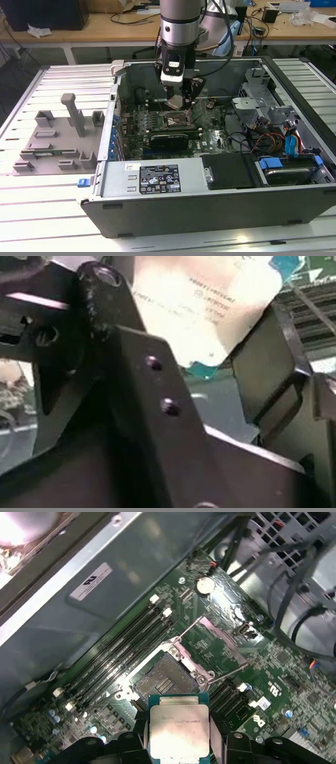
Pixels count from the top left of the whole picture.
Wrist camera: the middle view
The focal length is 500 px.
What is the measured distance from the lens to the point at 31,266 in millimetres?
104

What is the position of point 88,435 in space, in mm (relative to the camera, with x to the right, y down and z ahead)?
(-13, 8, 82)

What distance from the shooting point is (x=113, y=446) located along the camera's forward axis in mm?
81

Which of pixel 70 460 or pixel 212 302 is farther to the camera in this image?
pixel 212 302

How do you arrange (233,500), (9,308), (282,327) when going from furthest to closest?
(282,327), (9,308), (233,500)

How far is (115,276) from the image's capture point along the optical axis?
0.116 metres

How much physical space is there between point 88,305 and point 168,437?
3.8 centimetres

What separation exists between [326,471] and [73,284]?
0.067 m

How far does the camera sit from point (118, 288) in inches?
4.38

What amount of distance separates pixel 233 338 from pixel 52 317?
0.067 m

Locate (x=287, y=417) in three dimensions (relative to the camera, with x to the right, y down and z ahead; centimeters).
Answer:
(2.9, 0.8, 12.6)

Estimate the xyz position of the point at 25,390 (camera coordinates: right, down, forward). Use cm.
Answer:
(-8.1, 0.5, 29.0)

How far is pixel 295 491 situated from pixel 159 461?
3.4 centimetres

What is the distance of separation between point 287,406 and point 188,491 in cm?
6.6

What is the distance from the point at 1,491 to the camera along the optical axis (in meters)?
0.067

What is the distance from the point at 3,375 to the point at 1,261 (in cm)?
18.7

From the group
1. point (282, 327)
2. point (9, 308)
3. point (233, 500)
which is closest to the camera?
point (233, 500)

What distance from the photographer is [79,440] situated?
80 mm

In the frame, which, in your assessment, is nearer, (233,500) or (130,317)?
(233,500)

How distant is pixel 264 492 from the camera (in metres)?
0.089

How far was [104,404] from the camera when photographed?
88 mm

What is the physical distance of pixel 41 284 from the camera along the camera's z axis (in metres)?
0.109
